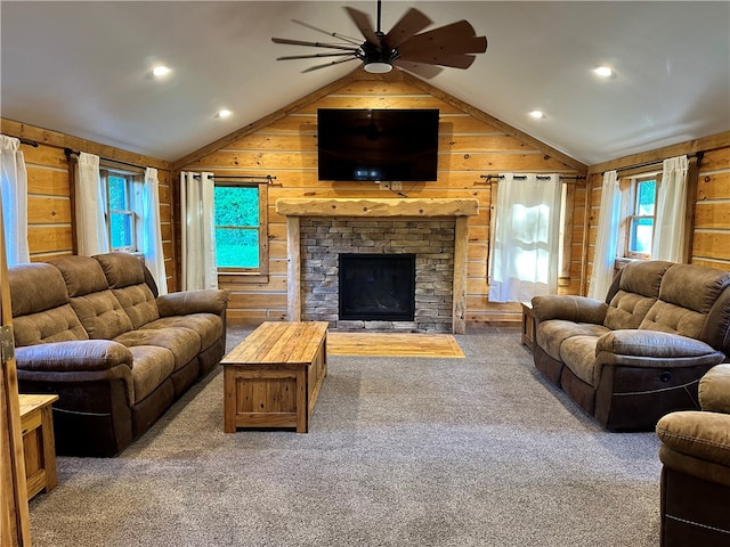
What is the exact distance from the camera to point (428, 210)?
5.44 m

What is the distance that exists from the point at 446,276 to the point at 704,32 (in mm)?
3573

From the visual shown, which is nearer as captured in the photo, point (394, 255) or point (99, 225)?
point (99, 225)

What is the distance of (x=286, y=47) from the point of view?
4.15m

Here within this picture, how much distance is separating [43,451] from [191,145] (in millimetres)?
4125

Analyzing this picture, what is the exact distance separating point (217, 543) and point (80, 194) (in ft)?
10.5

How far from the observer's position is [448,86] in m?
5.50

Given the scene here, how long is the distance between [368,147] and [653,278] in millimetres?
3365

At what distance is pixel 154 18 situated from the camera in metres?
2.96

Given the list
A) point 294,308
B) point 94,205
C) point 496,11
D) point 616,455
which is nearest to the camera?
point 616,455

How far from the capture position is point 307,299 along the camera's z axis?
5910 mm

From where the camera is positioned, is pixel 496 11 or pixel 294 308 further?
pixel 294 308

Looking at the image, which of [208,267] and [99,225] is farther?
[208,267]

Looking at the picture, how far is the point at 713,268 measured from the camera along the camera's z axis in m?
3.49

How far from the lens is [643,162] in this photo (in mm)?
4672

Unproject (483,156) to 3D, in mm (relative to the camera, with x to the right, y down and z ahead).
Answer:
(1483, -1469, 5898)

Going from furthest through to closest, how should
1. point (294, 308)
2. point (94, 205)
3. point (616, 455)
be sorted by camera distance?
point (294, 308), point (94, 205), point (616, 455)

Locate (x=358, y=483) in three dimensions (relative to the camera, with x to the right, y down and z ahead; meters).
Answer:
(-0.03, 1.09, 2.43)

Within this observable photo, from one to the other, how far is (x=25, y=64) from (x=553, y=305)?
172 inches

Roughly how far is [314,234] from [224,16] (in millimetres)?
2918

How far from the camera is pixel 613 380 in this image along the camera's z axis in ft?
9.85

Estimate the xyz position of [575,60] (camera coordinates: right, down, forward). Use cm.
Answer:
(162, -163, 360)

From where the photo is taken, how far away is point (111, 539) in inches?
78.2
